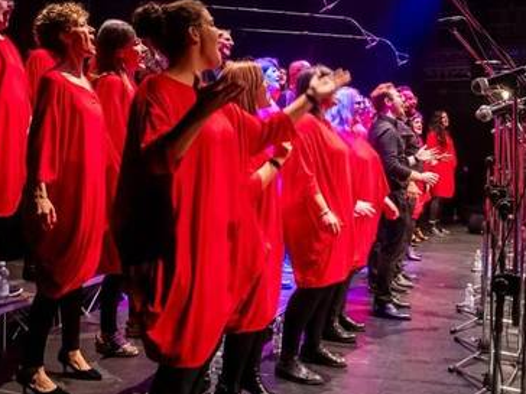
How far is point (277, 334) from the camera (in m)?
4.88
